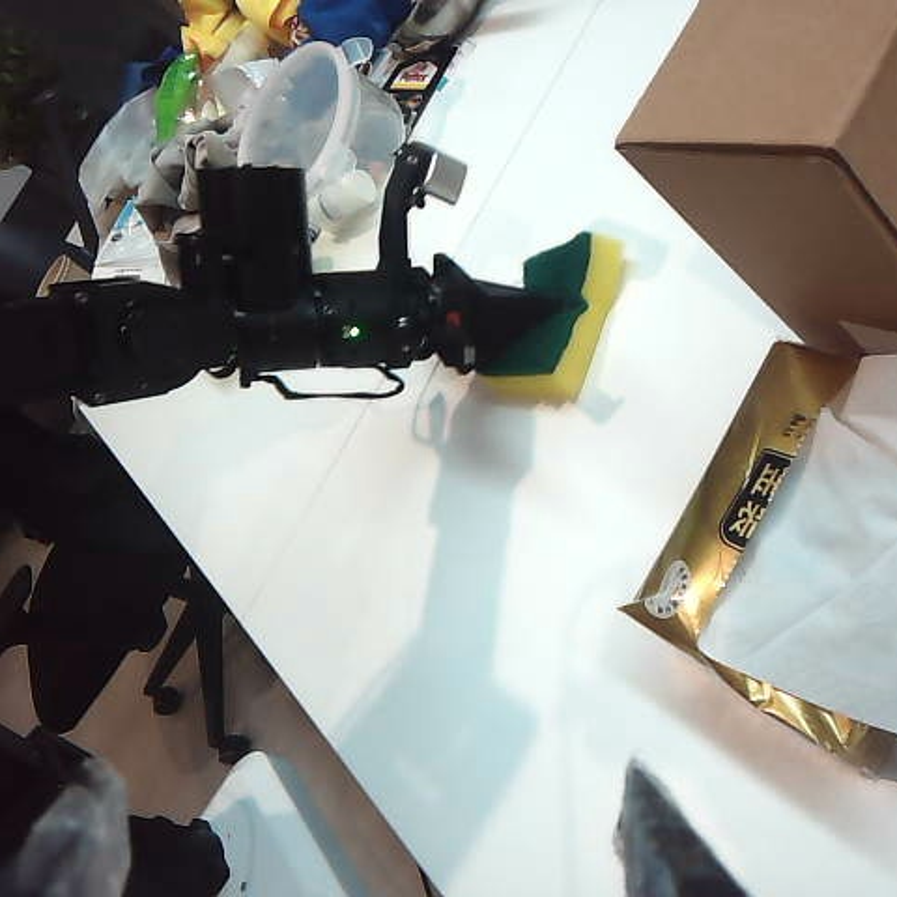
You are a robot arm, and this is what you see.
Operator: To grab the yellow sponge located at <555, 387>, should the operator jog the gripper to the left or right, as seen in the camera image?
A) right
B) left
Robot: A
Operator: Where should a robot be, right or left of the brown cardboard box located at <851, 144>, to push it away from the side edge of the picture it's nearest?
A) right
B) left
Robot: A
